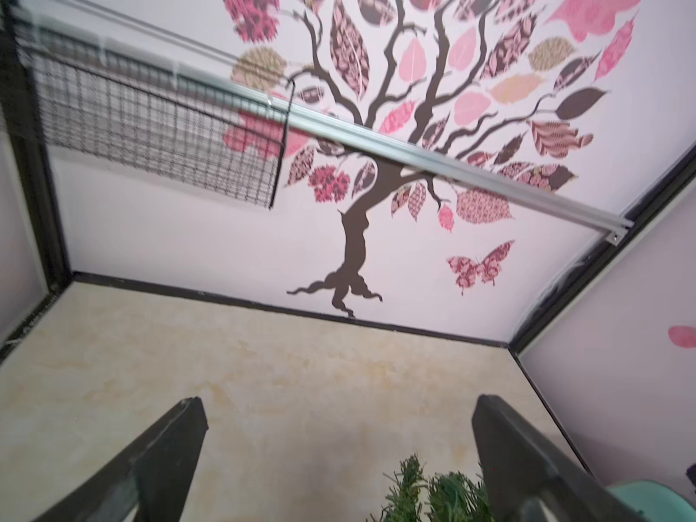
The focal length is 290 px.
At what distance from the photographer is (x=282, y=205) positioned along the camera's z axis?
58.4 cm

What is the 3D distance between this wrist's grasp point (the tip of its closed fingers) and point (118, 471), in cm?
5.8

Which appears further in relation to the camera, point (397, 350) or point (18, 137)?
point (397, 350)

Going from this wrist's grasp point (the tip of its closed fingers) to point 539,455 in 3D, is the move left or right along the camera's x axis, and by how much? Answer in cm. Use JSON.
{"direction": "right", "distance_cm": 4.7}

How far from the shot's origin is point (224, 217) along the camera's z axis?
57.5 cm

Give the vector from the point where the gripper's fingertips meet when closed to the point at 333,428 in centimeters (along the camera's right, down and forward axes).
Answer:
(-2.4, 23.7, 44.3)

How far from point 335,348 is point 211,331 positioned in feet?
0.88

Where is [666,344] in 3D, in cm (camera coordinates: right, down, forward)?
(67.9, 16.7, 65.8)

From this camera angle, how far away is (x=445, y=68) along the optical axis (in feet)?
1.59

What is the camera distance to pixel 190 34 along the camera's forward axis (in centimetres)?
39.5

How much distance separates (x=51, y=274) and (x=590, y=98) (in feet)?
3.53

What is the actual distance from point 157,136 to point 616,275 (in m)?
1.05

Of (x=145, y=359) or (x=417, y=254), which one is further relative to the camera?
(x=417, y=254)

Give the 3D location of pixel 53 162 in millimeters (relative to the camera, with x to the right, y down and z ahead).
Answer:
(-493, -154, 462)

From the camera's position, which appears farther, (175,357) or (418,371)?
(418,371)

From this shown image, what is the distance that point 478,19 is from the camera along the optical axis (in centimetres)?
44.8

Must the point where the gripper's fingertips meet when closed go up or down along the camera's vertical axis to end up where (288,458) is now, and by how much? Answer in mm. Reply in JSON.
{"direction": "down", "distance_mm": 251}

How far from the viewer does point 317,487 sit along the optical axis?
1.520 feet

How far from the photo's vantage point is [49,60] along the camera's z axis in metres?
0.37

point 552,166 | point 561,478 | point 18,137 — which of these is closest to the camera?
point 561,478

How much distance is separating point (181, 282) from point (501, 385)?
0.82m

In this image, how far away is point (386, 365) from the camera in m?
0.69

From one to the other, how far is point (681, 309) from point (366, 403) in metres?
0.69

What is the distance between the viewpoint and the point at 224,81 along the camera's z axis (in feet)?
1.37

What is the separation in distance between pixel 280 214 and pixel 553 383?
34.40 inches

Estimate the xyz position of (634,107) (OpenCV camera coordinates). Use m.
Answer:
(0.554, -0.279, 0.578)

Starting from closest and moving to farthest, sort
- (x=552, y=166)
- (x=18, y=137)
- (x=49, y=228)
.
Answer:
1. (x=18, y=137)
2. (x=49, y=228)
3. (x=552, y=166)
